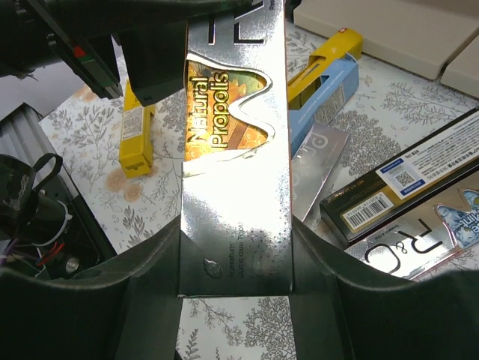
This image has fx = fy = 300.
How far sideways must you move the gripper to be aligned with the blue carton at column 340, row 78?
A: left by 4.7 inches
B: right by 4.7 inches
B: right by 4.7 inches

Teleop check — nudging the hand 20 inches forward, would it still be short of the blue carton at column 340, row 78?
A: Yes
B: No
B: No

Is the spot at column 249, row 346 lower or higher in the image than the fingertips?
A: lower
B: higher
A: lower

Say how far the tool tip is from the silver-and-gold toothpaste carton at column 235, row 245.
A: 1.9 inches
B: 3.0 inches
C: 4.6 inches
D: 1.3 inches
D: 1.3 inches

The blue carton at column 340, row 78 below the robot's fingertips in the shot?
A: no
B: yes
A: no

